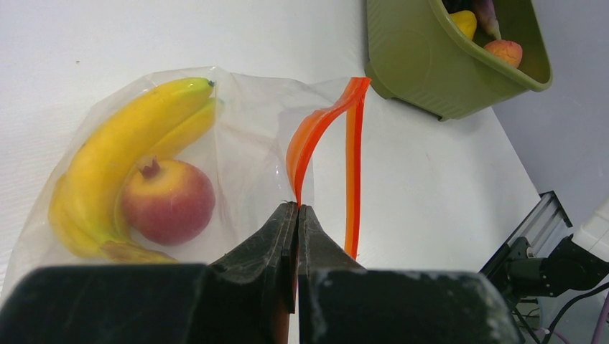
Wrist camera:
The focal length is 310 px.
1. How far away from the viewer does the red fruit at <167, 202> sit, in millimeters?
242
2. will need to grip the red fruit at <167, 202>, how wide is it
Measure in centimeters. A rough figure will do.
7
